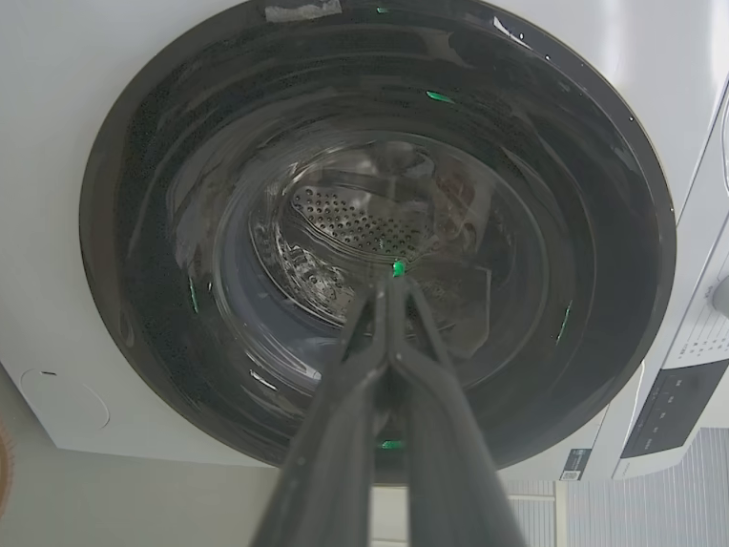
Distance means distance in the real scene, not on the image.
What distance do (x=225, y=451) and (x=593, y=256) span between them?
485 millimetres

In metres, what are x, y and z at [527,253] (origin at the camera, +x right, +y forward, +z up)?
(0.145, 0.407, 0.018)

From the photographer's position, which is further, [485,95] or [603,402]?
[603,402]

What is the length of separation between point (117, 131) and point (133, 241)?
9.8 cm

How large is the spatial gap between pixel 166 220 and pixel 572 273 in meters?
0.348

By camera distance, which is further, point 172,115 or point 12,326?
point 12,326

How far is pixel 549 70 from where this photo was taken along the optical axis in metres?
0.298

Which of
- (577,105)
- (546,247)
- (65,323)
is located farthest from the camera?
(65,323)

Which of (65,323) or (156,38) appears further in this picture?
(65,323)

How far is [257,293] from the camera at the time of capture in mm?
486

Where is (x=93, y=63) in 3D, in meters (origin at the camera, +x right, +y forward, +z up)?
(-0.207, 0.363, 0.161)

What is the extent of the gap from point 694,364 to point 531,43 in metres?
0.413

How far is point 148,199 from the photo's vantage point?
15.25 inches

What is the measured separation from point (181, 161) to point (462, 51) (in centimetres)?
22.5

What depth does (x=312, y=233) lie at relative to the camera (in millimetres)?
463

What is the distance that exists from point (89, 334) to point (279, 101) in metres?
0.354

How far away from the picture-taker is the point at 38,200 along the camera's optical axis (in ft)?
1.434

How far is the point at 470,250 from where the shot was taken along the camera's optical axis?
44.2cm

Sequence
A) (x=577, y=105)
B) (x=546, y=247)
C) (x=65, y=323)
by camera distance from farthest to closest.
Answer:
(x=65, y=323), (x=546, y=247), (x=577, y=105)

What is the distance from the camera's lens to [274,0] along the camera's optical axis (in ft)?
0.979

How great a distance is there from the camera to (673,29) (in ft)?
0.982

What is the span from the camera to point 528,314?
1.425 feet

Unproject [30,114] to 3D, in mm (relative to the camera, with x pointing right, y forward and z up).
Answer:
(-276, 393, 132)
